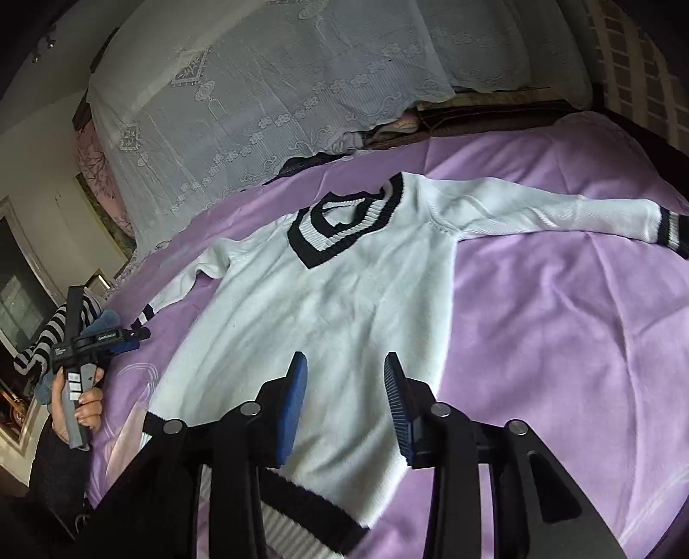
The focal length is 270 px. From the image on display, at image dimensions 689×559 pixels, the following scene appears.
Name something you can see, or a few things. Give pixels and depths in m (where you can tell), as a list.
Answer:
- lace-covered pillows [280, 86]
- black hem band [310, 503]
- striped cuff [672, 228]
- purple bedspread [560, 344]: 0.144 m

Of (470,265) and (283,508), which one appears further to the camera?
(470,265)

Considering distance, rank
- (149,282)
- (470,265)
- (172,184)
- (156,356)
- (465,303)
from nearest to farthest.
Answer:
(465,303)
(470,265)
(156,356)
(149,282)
(172,184)

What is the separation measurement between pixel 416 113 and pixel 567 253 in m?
0.593

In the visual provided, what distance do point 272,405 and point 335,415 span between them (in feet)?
0.356

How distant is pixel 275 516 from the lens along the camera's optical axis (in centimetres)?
12.4

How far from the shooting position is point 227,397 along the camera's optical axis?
0.218m

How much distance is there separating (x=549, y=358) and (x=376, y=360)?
0.430 ft

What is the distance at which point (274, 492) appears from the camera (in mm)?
138

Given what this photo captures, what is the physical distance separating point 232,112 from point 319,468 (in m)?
0.945

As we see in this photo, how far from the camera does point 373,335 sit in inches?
8.49

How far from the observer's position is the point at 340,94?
0.574 m

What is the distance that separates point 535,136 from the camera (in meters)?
0.348

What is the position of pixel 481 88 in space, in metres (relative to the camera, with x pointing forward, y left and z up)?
(0.441, -0.331, 0.502)

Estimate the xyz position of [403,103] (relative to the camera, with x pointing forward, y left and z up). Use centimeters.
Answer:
(54.3, -14.5, 48.5)

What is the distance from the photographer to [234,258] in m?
0.421

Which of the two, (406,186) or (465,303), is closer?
(465,303)

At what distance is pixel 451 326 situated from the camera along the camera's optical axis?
0.198m
